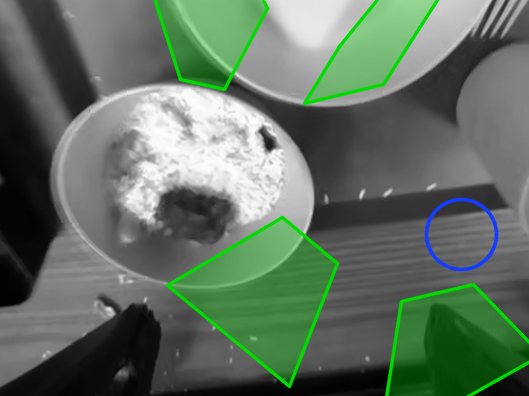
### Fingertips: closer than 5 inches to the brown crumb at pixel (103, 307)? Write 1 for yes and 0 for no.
0

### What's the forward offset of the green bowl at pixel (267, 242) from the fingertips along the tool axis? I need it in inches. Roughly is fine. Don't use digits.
four inches

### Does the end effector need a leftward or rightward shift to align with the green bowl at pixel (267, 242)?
left

